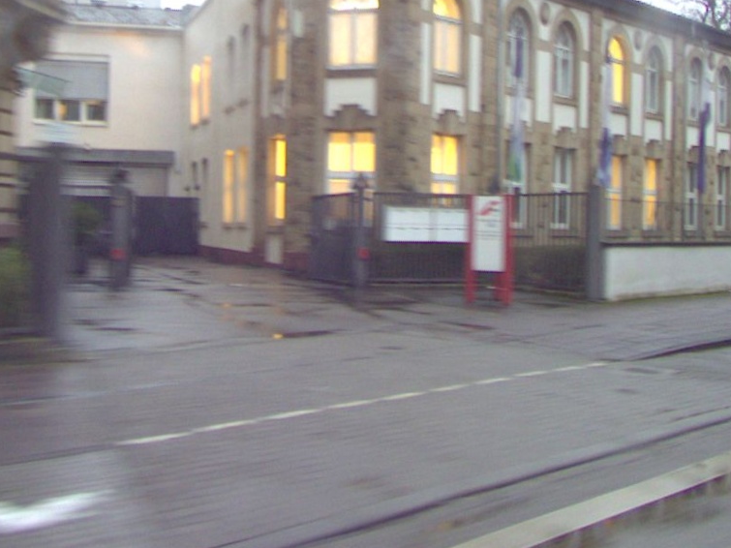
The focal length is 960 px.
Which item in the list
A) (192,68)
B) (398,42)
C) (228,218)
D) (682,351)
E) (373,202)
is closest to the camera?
(682,351)

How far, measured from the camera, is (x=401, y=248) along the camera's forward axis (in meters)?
19.7

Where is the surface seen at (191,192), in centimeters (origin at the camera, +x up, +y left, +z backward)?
(307, 680, -3686)

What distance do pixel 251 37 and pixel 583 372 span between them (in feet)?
64.7

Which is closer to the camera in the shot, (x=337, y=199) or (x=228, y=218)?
(x=337, y=199)

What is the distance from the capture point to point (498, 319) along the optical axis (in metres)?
14.2

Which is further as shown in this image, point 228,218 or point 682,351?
point 228,218

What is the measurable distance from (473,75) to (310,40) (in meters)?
4.41

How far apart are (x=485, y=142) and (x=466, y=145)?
2.02 feet

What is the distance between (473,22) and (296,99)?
5066 mm

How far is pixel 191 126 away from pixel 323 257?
59.6 ft

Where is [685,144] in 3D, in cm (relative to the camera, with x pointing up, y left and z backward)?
(416, -1037, -3365)

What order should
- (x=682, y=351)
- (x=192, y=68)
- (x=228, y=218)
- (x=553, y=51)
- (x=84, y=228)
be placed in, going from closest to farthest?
(x=682, y=351)
(x=84, y=228)
(x=553, y=51)
(x=228, y=218)
(x=192, y=68)

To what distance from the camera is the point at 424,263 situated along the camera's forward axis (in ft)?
64.8

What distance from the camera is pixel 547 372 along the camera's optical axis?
10201 millimetres

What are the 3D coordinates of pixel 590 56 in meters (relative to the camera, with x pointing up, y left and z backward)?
(6.13, -6.45, -29.14)

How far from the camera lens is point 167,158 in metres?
37.5

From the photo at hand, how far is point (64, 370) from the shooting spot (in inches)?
344

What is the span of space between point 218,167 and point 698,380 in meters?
23.5

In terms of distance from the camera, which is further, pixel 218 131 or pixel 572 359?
pixel 218 131

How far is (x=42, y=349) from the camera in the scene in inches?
360

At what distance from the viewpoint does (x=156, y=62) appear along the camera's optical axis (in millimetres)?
37490

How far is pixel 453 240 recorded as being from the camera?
20256 mm
